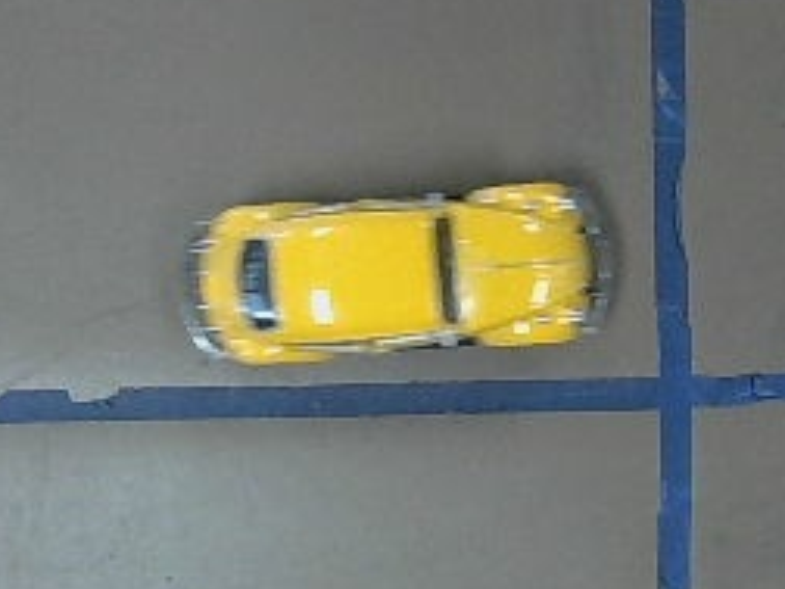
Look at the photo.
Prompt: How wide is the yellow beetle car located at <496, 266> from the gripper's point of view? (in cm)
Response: Close to 4.3cm.

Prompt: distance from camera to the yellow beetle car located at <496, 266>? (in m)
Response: It's about 0.428m away.

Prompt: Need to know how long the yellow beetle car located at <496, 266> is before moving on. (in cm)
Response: 12.9cm, roughly.

